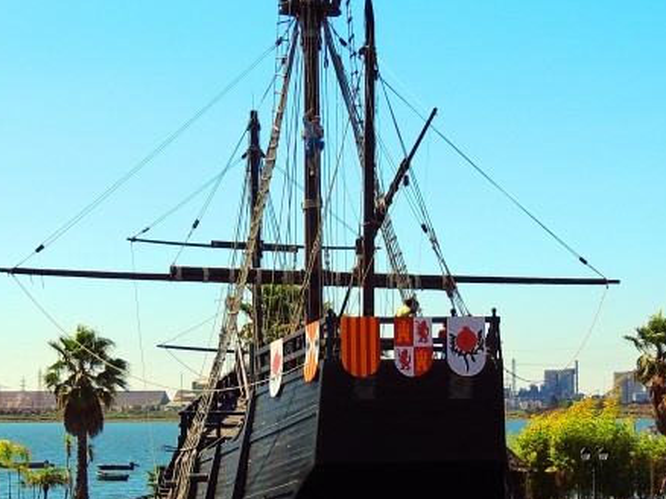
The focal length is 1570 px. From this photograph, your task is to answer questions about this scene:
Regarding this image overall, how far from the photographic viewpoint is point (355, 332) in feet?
85.3

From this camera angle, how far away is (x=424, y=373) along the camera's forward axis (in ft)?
86.9

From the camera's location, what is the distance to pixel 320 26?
118 feet

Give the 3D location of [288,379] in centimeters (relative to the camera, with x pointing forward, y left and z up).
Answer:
(2793, 79, -231)

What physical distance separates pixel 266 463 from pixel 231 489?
74.7 inches

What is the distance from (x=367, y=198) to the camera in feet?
95.0

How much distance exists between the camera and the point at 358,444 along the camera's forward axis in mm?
26236

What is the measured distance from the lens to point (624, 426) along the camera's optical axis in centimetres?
6476

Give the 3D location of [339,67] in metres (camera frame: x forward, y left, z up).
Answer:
(36.08, -0.16, 4.18)

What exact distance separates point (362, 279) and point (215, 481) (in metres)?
5.27

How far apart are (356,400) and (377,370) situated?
62 cm

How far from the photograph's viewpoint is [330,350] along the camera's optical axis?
26098 millimetres

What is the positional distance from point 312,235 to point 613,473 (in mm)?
29288

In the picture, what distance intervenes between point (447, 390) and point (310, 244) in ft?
26.4

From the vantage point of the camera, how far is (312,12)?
35836 millimetres

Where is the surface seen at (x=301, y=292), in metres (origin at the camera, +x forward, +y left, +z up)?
(32.41, 0.64, -0.89)

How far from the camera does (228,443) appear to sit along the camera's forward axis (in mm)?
31053

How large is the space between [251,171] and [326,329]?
2227 centimetres
